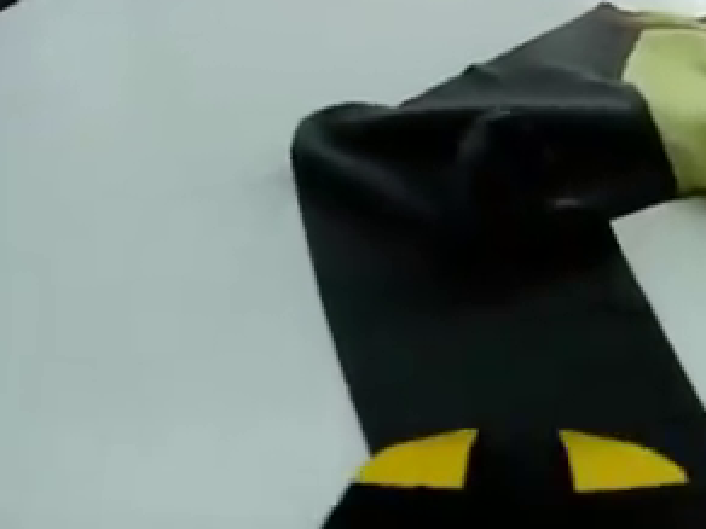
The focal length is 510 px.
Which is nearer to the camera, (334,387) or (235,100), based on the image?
(334,387)

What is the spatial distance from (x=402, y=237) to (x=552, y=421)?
83 mm

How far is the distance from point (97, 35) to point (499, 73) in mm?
442

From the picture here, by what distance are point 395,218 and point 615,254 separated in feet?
0.264

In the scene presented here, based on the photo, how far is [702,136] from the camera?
16.0 centimetres

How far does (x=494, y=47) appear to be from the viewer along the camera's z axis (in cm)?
28.8

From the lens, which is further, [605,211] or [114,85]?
[114,85]

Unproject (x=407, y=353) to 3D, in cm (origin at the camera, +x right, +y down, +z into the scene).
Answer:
(1.6, 2.7, 15.3)

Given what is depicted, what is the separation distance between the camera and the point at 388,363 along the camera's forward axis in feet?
0.500

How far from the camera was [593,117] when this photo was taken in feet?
0.598

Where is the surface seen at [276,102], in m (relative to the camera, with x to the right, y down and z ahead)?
(-0.046, -0.088, 0.276)

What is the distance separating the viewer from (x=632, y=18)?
287mm

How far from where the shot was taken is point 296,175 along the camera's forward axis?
21.7 centimetres

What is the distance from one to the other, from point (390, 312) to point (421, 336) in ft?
0.045

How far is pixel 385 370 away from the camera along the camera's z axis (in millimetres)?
151

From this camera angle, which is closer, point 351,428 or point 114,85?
point 351,428

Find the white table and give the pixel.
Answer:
[32, 259]

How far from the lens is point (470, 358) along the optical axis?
0.485 feet
